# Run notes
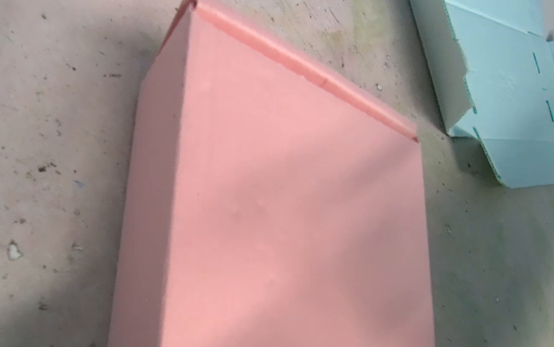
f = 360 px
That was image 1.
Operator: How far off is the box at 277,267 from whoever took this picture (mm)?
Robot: The depth is 95 millimetres.
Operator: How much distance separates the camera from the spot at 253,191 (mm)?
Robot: The spot at 253,191 sits about 99 millimetres away.
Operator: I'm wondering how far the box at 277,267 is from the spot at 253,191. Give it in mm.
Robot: About 20 millimetres, straight-line.
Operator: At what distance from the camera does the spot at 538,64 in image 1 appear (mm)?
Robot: It's roughly 414 millimetres from the lens.
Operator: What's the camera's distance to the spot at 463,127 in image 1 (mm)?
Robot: Its depth is about 277 millimetres.
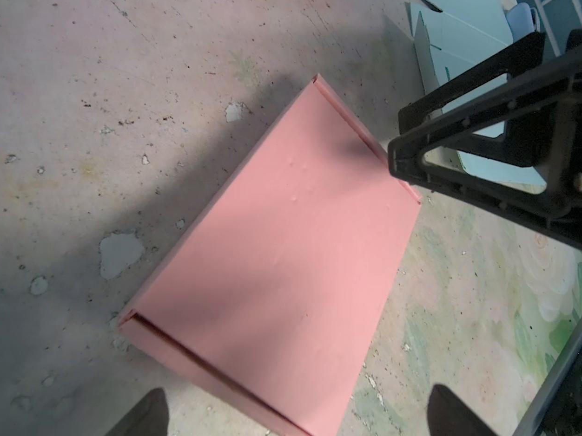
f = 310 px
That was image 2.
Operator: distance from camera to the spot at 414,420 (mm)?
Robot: The depth is 219 millimetres.
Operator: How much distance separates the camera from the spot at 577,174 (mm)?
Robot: I'd say 110 millimetres.
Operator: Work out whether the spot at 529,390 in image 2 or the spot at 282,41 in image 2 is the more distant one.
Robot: The spot at 529,390 in image 2, I'd say.
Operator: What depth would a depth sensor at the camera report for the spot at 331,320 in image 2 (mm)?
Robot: It's roughly 151 millimetres from the lens.
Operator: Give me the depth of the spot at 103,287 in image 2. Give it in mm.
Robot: Estimated at 146 millimetres.
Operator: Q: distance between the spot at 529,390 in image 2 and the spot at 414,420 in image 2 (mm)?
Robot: About 166 millimetres.
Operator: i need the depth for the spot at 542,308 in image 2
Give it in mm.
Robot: The camera is 342 millimetres from the spot at 542,308 in image 2.
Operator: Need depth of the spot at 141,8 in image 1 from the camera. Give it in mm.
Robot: The camera is 151 millimetres from the spot at 141,8 in image 1.
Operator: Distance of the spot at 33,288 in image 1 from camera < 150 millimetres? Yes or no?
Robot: Yes.
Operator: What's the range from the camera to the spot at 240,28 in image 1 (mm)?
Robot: About 114 millimetres from the camera.
